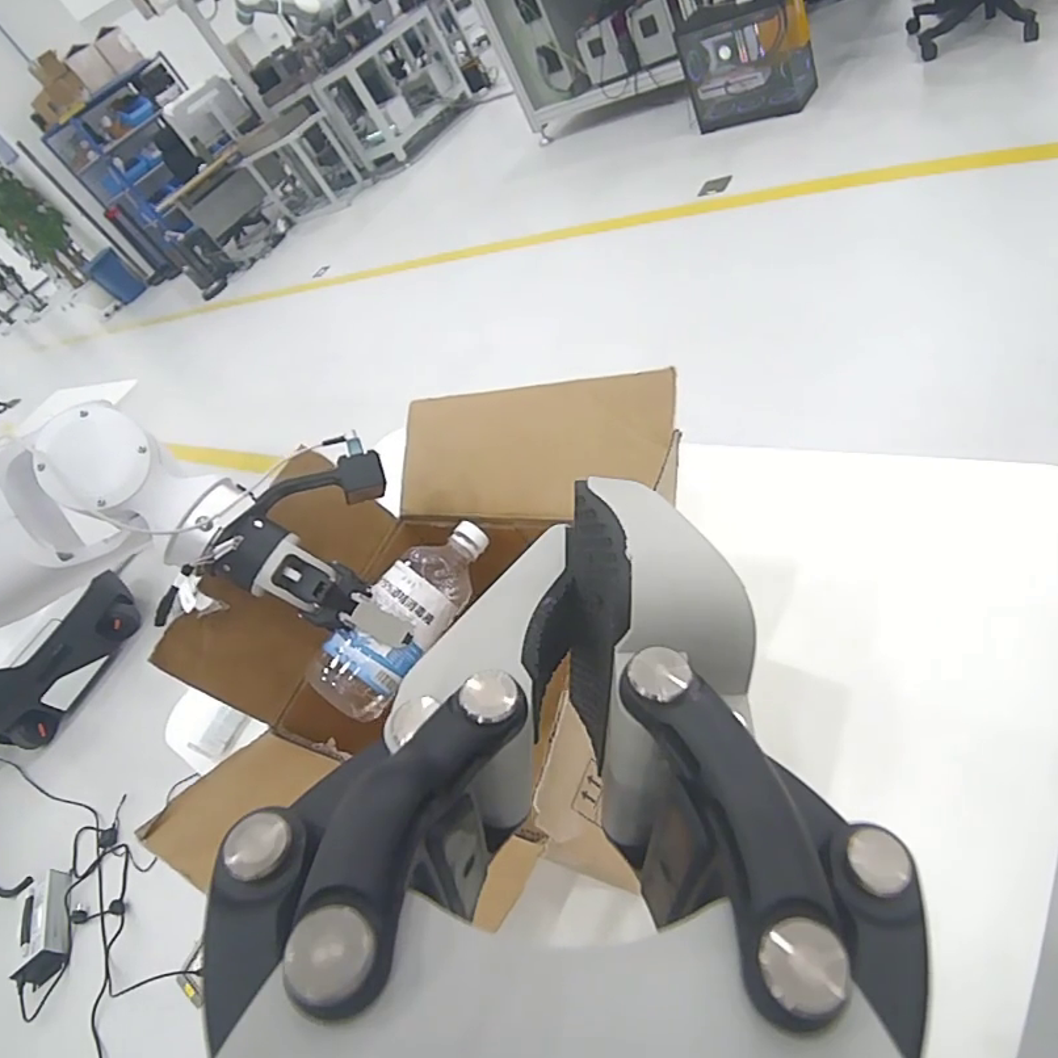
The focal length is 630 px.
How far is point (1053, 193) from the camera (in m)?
1.65
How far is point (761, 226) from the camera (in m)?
2.18
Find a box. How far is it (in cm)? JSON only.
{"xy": [503, 460], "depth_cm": 56.3}
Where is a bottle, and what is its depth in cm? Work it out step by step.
Location: (357, 671)
Edge pixels: (334, 704), (472, 524)
Size in pixels = √((472 - 334)² + (704 - 524)²) = 227 px
Physical size ≈ 17.4 cm
Depth = focal length · physical size / size in pixels = 630 · 17.4 / 227 = 48.3 cm
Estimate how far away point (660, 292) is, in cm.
220.2
